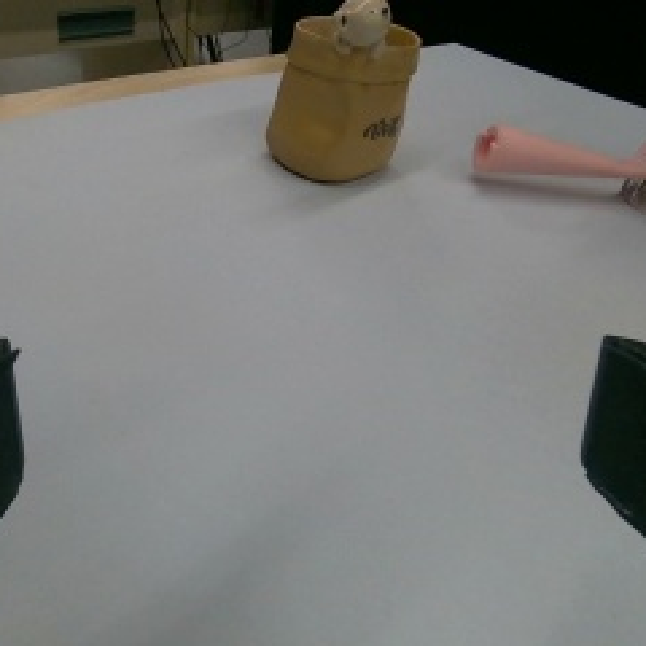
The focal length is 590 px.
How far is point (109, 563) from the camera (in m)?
0.160
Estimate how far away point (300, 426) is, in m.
0.205
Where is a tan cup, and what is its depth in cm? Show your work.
Position in the image: (340, 100)
Opposite edges: (321, 178), (355, 48)
Apparent size = √((355 − 321)² + (178 − 48)²) = 134 px
Actual size ≈ 7.2 cm
Depth = focal length × actual size ÷ apparent size = 590 × 7.2 ÷ 134 = 31.7 cm
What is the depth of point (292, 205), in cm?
32.8
